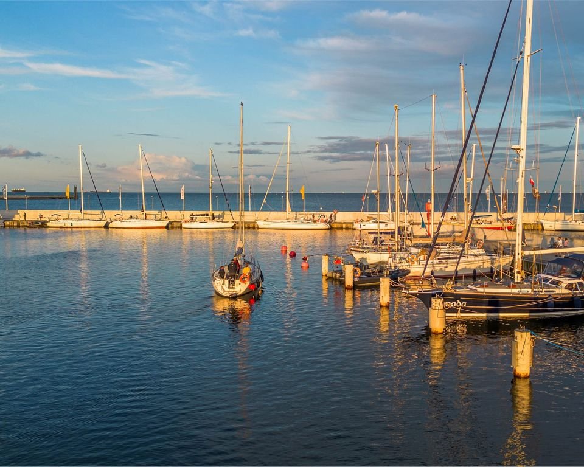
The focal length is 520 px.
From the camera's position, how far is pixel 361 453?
18.2 m

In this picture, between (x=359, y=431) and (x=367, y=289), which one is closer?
(x=359, y=431)

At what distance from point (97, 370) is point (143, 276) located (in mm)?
28722

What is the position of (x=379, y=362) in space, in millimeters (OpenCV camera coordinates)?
(4619, 6840, 27484)

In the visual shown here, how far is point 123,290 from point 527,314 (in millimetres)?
33469

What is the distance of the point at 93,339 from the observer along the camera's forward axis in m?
31.6

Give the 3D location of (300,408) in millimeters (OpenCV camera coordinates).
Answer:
(369, 7324, 21750)

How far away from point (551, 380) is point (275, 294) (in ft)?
83.6

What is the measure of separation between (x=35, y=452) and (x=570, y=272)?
110 feet

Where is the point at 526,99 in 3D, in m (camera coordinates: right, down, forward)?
(14.72, -8.42, 32.59)

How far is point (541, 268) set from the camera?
148 feet

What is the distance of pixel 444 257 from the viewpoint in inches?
1945

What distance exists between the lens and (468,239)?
175 ft

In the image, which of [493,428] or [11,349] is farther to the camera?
[11,349]

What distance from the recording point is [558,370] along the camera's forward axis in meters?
26.0

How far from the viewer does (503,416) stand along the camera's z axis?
68.6 feet

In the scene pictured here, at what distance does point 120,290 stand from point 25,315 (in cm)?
1012

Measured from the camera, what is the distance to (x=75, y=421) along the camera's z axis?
2064 centimetres

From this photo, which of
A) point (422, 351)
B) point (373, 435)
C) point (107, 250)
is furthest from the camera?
point (107, 250)

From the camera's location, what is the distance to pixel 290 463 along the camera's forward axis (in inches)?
691

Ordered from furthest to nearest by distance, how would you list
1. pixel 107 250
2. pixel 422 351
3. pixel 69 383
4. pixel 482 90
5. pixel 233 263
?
pixel 107 250
pixel 233 263
pixel 482 90
pixel 422 351
pixel 69 383

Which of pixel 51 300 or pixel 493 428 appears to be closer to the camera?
pixel 493 428

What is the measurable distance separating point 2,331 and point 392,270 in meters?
32.2
